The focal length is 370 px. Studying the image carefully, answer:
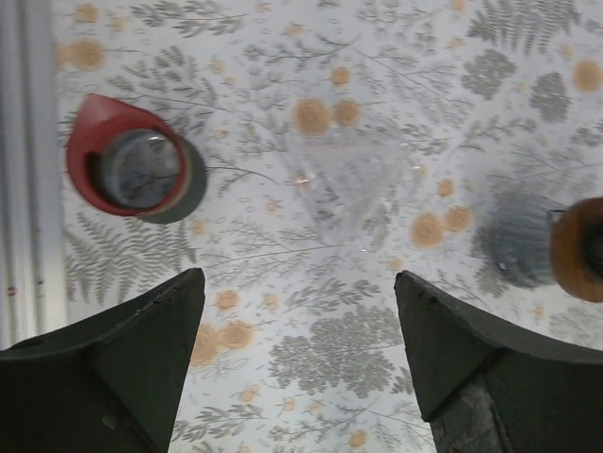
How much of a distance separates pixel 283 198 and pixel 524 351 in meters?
0.331

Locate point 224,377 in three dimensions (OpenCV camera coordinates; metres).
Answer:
(-0.082, 0.155, 0.385)

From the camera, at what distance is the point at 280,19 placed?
378 mm

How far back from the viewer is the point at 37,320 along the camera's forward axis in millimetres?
359

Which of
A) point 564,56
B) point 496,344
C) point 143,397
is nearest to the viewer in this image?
point 496,344

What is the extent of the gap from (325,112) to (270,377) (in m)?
0.289

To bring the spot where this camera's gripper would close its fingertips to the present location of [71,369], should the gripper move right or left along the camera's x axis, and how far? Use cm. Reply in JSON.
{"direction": "left", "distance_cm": 3.9}

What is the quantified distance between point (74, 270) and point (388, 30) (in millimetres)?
410

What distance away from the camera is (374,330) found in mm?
415

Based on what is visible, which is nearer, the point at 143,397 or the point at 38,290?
the point at 143,397

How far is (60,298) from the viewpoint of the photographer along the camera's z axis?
0.354 metres

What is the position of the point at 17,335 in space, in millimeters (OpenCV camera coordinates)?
(-283, 105, 361)

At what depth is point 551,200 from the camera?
0.453 m

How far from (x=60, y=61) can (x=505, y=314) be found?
55.3cm

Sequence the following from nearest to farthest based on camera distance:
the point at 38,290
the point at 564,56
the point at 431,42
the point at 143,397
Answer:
the point at 143,397 < the point at 38,290 < the point at 431,42 < the point at 564,56

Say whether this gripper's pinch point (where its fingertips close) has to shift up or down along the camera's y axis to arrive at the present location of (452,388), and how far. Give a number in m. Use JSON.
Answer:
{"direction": "down", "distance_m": 0.021}

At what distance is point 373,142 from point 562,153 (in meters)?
0.249

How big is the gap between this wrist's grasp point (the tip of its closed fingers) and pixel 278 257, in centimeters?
24.2

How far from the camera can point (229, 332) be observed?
384mm

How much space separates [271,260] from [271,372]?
12.2 cm

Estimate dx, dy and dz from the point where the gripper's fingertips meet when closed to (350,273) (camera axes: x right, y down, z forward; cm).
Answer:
(5.4, 2.8, 25.7)

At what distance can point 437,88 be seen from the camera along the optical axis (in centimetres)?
41.5

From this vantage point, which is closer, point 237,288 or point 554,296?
point 237,288

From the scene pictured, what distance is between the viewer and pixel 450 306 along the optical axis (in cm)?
10.2

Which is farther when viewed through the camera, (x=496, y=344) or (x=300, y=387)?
(x=300, y=387)

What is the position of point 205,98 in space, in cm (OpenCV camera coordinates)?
(-9.7, -13.2, 36.7)

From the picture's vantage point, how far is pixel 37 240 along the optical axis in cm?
35.6
